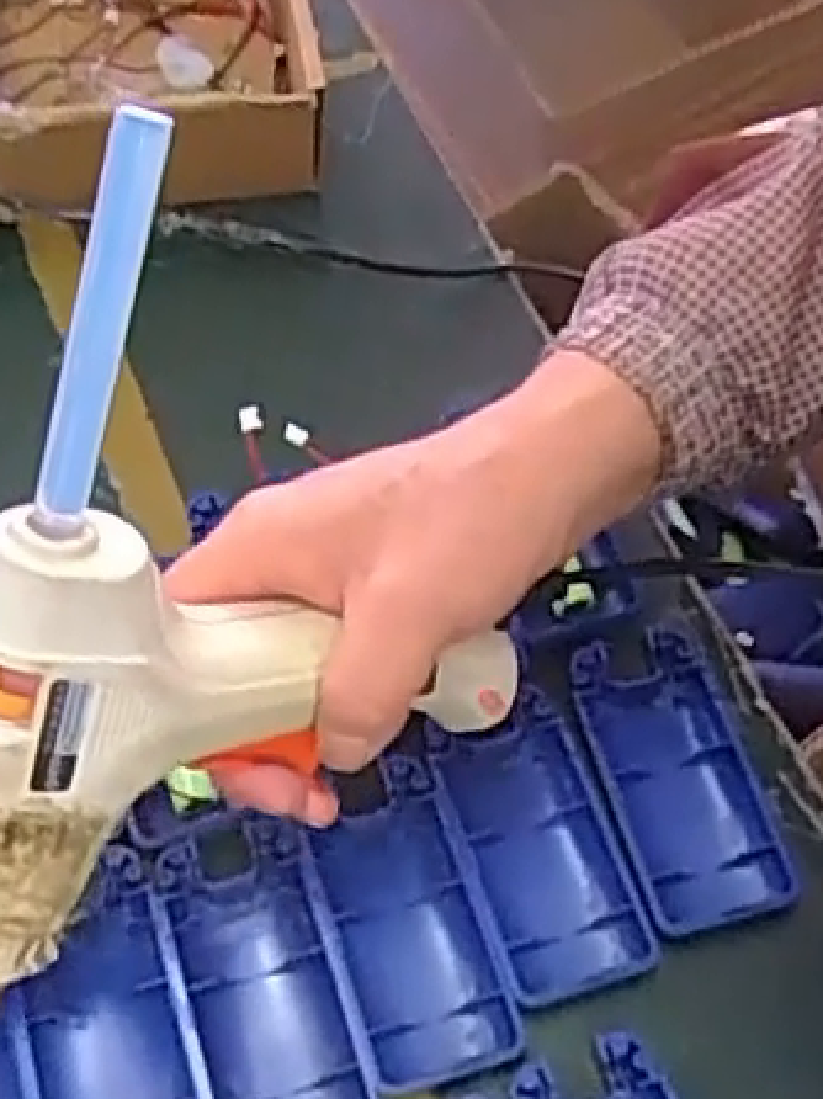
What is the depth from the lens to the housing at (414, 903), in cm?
42.9
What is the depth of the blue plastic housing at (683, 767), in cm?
45.5
